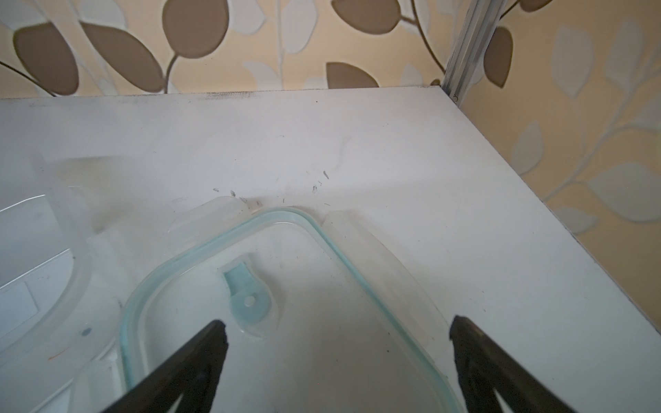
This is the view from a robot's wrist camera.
I want to know how far pixel column 459, row 325 is from pixel column 65, row 100. In cm, please. Roughly is fine. -> 58
Would you say pixel column 459, row 325 or pixel column 416, row 388 is farther from the camera? -> pixel column 416, row 388
camera to pixel column 208, row 326 distance pls
In cm, please. Roughly is fine. -> 9
Please tell me the depth of pixel column 231, row 130 as seen from the camera. In cm, please. Roughly is fine. -> 32
Estimate depth: pixel column 155, row 385. In cm, please. Roughly is fine. -> 6
Depth reading at pixel column 316, row 138 (cm)? Roughly is fine. -> 32
Need depth of pixel column 65, row 100 from the camera. In cm, please. Roughly is fine. -> 36
Estimate the distance that separates pixel column 316, row 138 and pixel column 416, row 388. In cm, please. Roughly is fine. -> 27
